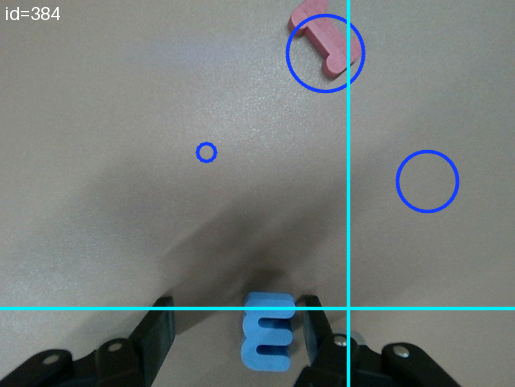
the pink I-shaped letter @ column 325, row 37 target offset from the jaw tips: right 4 centimeters, up 13 centimeters, back 2 centimeters
